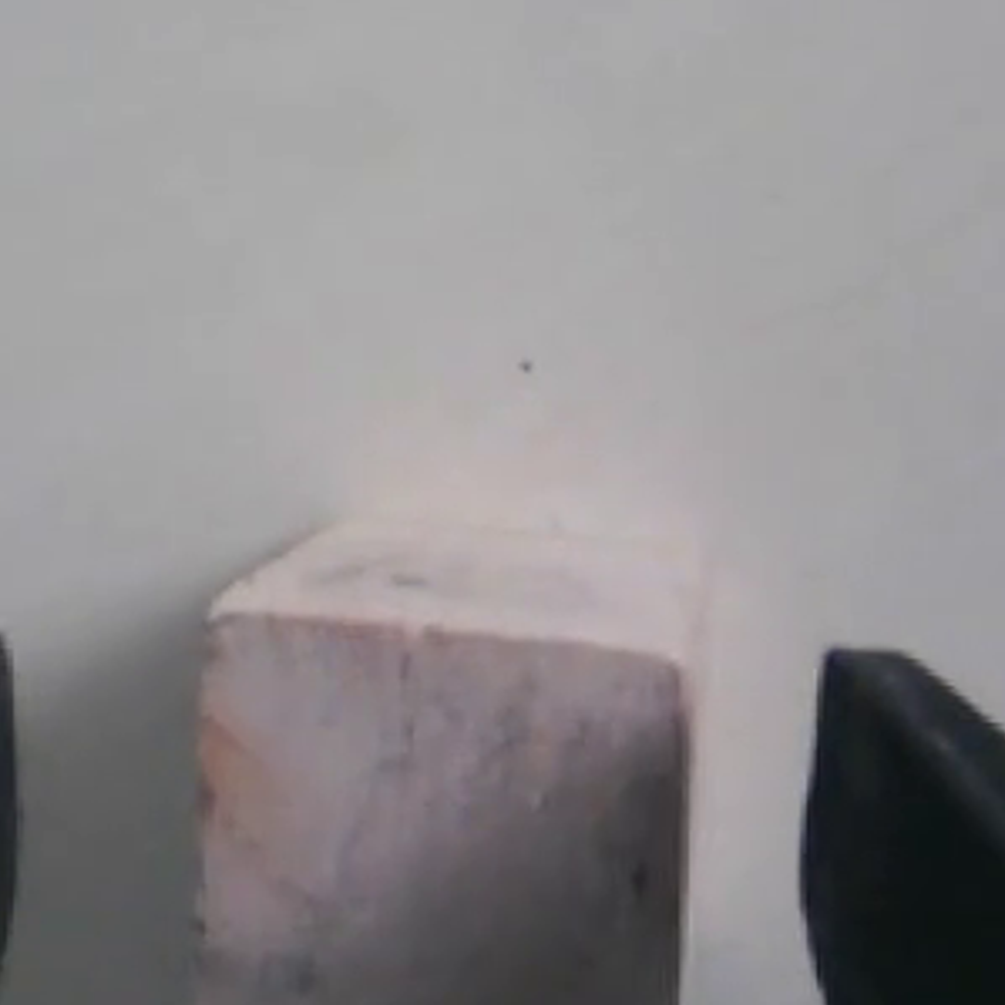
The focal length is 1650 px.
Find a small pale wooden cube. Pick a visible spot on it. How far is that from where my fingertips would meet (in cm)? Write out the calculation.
Where the fingertips would meet: at (433, 766), depth ≈ 12.0 cm
Small pale wooden cube: at (441, 710), depth ≈ 12.4 cm
Forward = object depth - fingertip depth = 12.4 - 12.0 = 0.4 cm
Right of the fingertips ≈ 0.1 cm
Down from the fingertips ≈ -0.3 cm
Straight-line distance = √(forward² + right² + down²) = √(0.4² + 0.1² + (-0.3)²) = 0.5 cm
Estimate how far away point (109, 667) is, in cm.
17.6
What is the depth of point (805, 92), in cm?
15.7
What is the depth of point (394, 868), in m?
0.125
